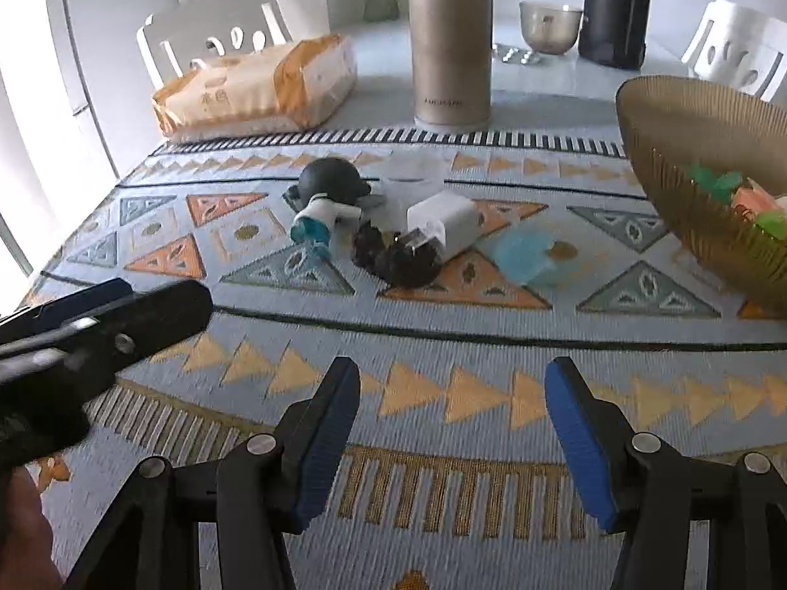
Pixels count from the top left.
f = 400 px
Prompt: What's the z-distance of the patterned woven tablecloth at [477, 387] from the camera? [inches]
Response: 6.3 in

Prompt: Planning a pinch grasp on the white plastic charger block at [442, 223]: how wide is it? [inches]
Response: 1.4 in

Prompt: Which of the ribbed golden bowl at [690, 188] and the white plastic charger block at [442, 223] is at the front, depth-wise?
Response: the ribbed golden bowl

